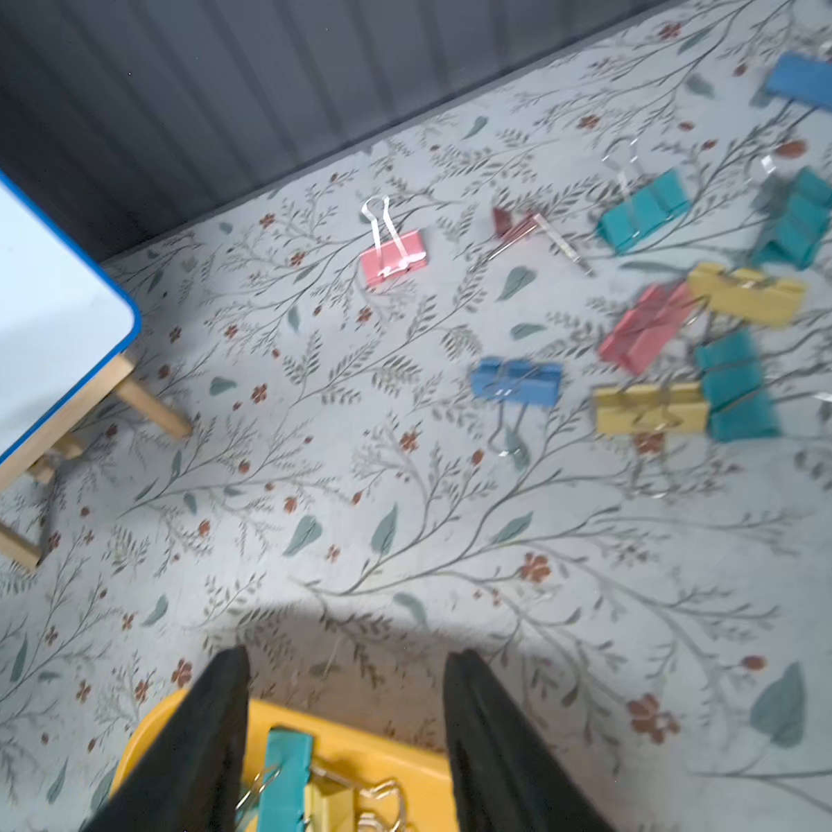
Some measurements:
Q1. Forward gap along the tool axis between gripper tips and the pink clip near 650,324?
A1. The pink clip near 650,324 is 0.20 meters ahead.

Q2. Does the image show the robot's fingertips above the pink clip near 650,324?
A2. No.

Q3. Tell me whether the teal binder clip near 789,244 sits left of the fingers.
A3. no

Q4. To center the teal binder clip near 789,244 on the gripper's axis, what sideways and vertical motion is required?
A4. Shift 0.24 meters to the right and 0.05 meters up.

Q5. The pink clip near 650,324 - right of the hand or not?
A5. yes

